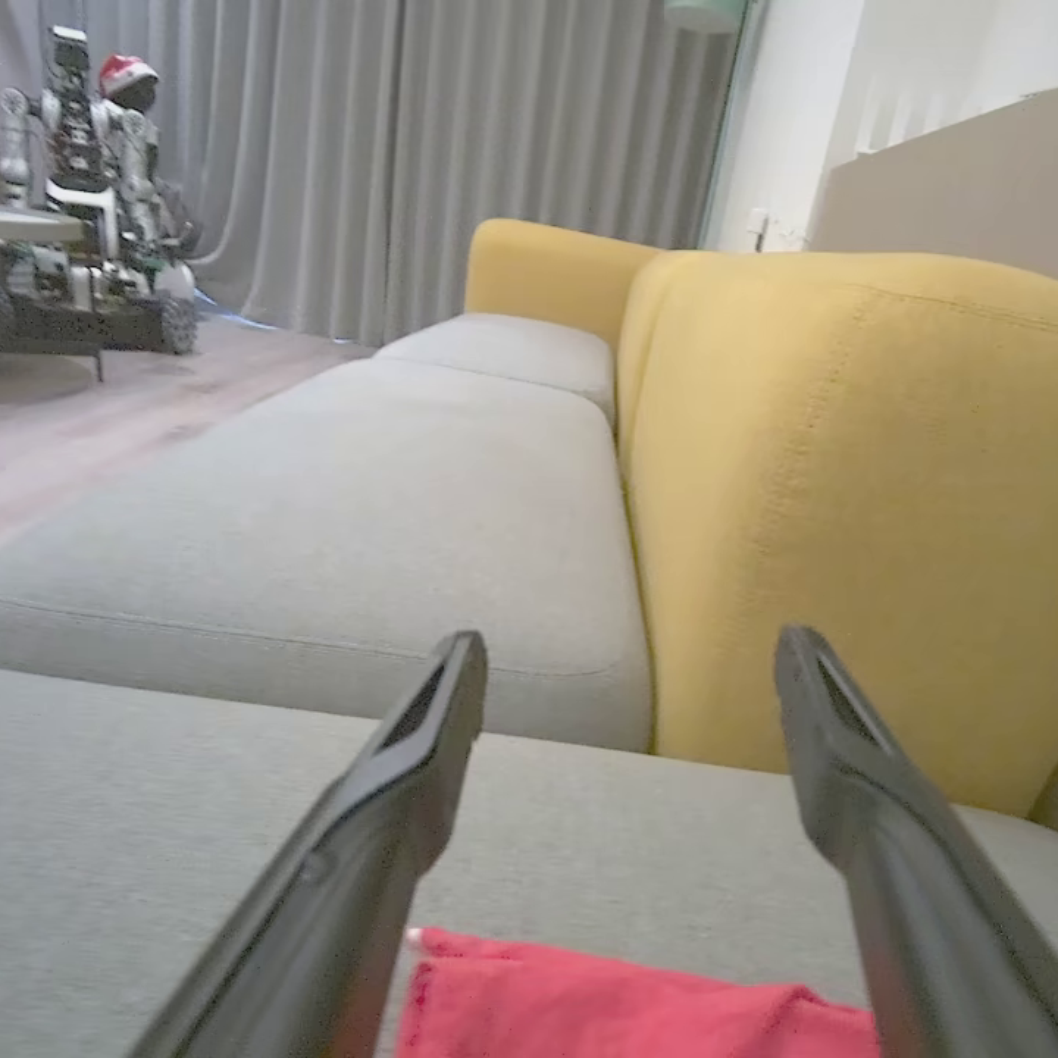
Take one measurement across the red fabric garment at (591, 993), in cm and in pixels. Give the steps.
Real size ≈ 13.6 cm
Edges: (409, 993), (813, 993)
Size in the image = 813 - 409 = 404 px
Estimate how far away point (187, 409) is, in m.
2.111
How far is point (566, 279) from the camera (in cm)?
259.5
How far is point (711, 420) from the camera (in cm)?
62.2
